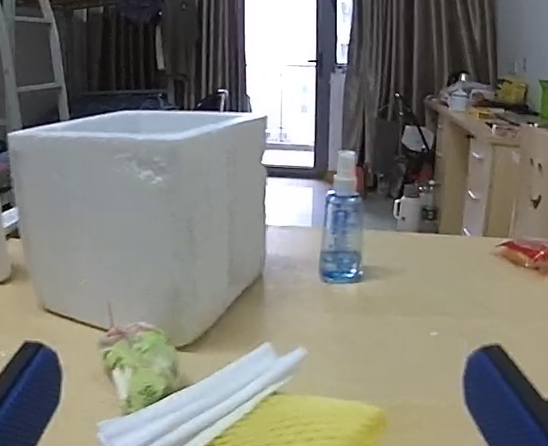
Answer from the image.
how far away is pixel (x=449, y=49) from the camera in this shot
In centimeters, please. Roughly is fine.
340 cm
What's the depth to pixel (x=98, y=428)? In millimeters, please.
250 mm
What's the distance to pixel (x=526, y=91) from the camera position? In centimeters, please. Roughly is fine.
261 cm
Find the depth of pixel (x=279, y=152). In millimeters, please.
4084 mm
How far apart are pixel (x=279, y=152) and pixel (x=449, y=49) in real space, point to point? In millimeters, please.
1636 mm
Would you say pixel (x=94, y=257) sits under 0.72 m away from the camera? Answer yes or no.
yes
